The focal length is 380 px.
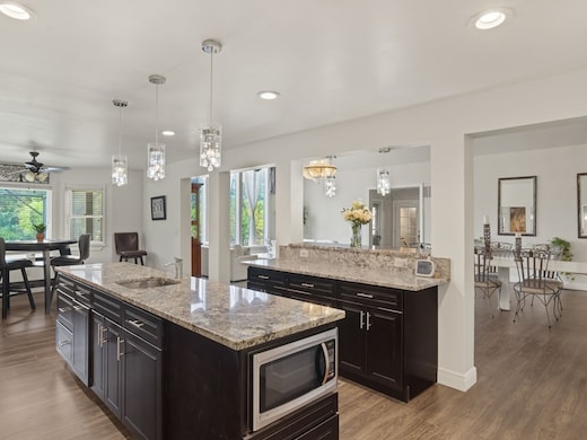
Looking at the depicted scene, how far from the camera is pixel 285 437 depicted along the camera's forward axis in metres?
1.60

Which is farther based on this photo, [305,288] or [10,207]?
[10,207]

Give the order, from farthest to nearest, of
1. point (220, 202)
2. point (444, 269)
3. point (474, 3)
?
point (220, 202)
point (444, 269)
point (474, 3)

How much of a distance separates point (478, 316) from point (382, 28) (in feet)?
15.1

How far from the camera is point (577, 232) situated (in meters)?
7.12

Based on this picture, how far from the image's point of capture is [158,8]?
180 centimetres

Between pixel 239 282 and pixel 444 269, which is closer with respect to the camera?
pixel 444 269

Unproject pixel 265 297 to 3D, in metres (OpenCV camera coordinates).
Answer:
(-0.17, 0.47, 2.29)

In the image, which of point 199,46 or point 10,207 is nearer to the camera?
point 199,46

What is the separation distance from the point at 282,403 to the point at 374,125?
283 cm

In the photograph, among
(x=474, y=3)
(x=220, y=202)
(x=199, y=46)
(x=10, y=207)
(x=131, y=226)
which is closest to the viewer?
(x=474, y=3)

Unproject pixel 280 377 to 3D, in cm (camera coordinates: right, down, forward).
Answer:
(-6, 68, 161)

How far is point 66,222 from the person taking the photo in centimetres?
707

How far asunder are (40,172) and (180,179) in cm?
211

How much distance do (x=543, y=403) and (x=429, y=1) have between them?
2899 millimetres

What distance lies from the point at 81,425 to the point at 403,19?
315 cm

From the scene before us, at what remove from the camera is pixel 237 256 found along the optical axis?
24.1 feet

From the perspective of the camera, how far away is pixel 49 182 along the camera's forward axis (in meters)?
6.84

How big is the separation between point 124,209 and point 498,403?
7.17 metres

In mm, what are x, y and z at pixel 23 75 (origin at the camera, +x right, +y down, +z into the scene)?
(-1927, -1033, 2577)

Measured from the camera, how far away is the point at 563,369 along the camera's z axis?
3.53 m

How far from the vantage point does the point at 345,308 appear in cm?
320

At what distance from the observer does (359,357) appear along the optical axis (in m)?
3.11
